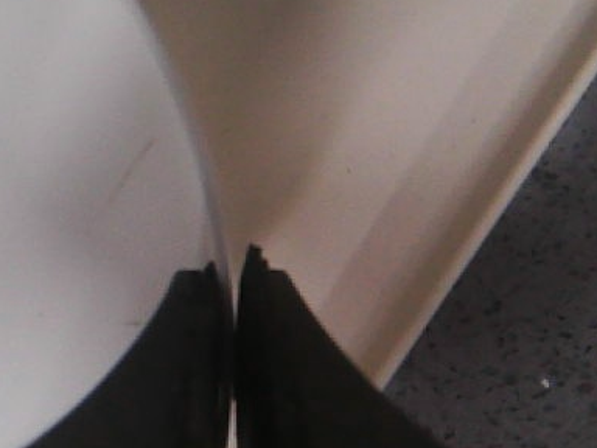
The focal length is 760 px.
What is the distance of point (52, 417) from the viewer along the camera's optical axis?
169 millimetres

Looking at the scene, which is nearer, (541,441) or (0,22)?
(0,22)

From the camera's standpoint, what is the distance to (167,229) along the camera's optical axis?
160mm

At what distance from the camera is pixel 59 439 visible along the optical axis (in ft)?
0.240

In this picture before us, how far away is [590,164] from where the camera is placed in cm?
16.5

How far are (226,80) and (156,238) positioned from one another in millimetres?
37

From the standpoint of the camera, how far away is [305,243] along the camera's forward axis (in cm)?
16.8

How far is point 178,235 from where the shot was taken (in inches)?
6.31

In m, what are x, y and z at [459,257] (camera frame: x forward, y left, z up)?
(0.167, -0.034, -0.007)

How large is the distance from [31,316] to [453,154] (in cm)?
9.8

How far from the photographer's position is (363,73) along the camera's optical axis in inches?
6.33

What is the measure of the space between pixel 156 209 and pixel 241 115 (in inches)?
1.08

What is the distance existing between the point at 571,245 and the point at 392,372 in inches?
1.84

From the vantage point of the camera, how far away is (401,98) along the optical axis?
162 millimetres

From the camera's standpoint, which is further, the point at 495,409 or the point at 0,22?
the point at 495,409

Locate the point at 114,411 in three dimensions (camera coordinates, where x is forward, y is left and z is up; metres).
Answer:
(0.079, 0.019, -0.019)

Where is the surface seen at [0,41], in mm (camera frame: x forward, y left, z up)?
(156, 64, 39)

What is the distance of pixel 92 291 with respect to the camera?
16.4 cm

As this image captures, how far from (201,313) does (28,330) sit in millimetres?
78
